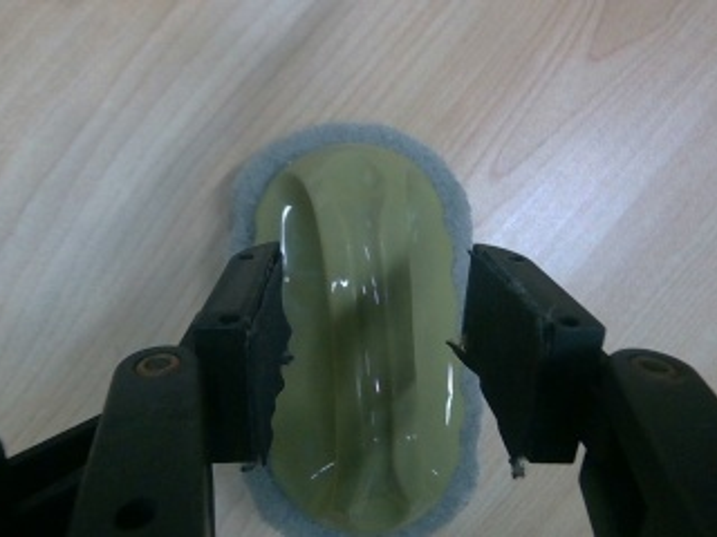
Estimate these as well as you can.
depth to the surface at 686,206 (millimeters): 190
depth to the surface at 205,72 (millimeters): 169
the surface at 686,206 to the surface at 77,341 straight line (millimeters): 229
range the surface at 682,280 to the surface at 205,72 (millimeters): 193
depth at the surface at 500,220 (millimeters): 181
